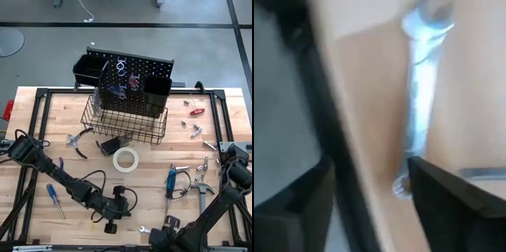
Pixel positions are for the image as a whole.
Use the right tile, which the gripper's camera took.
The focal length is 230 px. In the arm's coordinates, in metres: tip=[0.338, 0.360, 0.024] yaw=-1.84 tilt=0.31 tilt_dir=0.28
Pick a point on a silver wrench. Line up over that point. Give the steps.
Silver wrench: at (422, 91)
Going straight down, the gripper lands at: (376, 153)
Offset right in the image ≈ 0.026 m
Offset up in the image ≈ 0.037 m
Image right, in the arm's axes = (cos(yaw), sin(yaw)) = (cos(-1.84), sin(-1.84)) = (-0.266, -0.964)
Image up, in the arm's axes = (-sin(yaw), cos(yaw)) = (0.964, -0.266)
Move = offset right * image right + offset up * image up = 0.026 * (-0.266, -0.964) + 0.037 * (0.964, -0.266) = (0.029, -0.035) m
Goal = tip + move = (0.338, 0.360) + (0.029, -0.035) = (0.367, 0.325) m
Length of the move = sqrt(0.029^2 + (-0.035)^2) = 0.045 m
Lined up before moving (within 0.02 m)? 0.045 >= 0.02, so no
